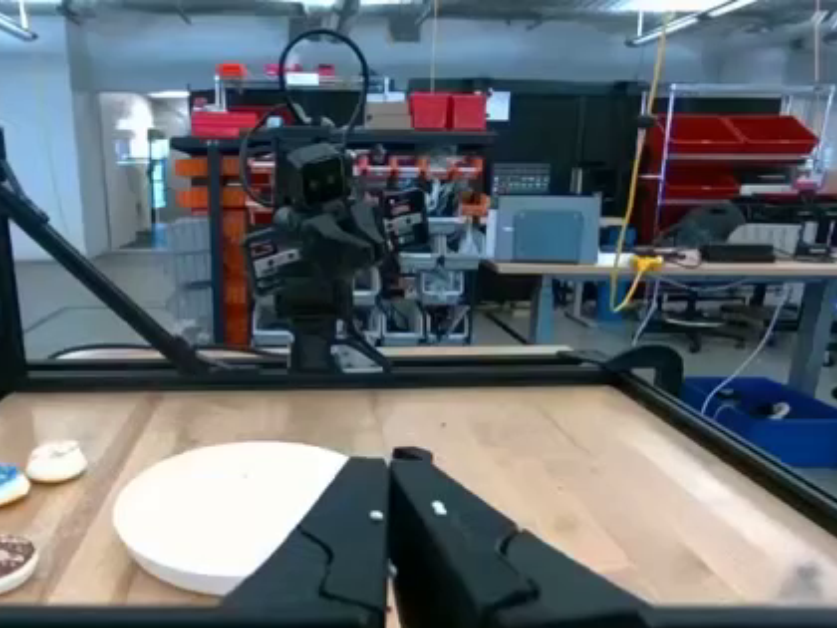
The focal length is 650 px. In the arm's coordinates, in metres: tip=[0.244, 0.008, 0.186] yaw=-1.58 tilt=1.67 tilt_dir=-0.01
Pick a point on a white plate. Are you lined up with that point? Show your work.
White plate: pixel (210, 509)
Spot straight below the gripper: below the picture
Offset right in the picture ≈ -0.101 m
Offset up in the picture ≈ 0.343 m
Picture right, in the arm's axes = (cos(yaw), sin(yaw)) = (cos(-1.58), sin(-1.58)) = (-0.009, -1.000)
Picture up, in the arm's axes = (-sin(yaw), cos(yaw)) = (1.000, -0.009)
Move = offset right · picture right + offset up · picture up = -0.101 · (-0.009, -1.000) + 0.343 · (1.000, -0.009) = (0.344, 0.098) m
Target = tip + move = (0.244, 0.008) + (0.344, 0.098) = (0.588, 0.106) m
Distance to move = √(0.344² + 0.098²) = 0.358 m
Lined up (within 0.02 m)? 0.358 ≥ 0.02, so no
